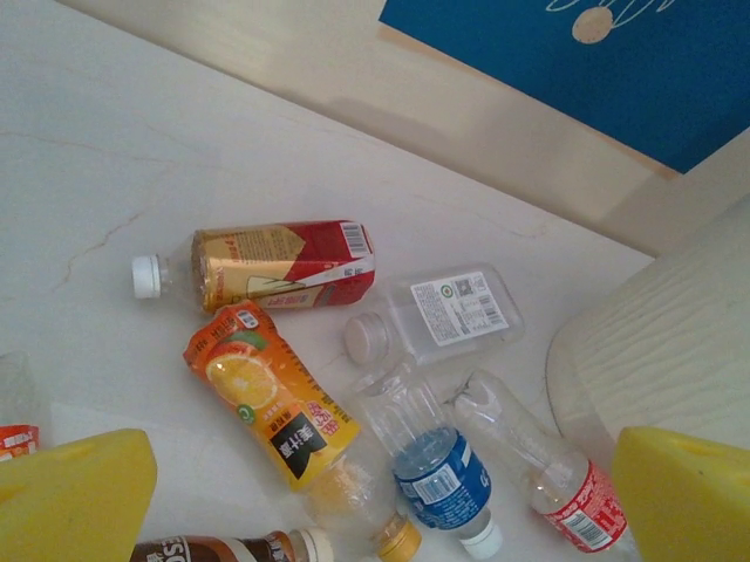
**The blue-labelled bottle at (435, 461) and the red-labelled bottle at (551, 461): which one is farther from the gripper's fingertips?**
red-labelled bottle

**which object is farther from the fingertips, the red-and-gold bottle at (275, 267) or the orange juice bottle at (275, 404)? just the name please.**
red-and-gold bottle

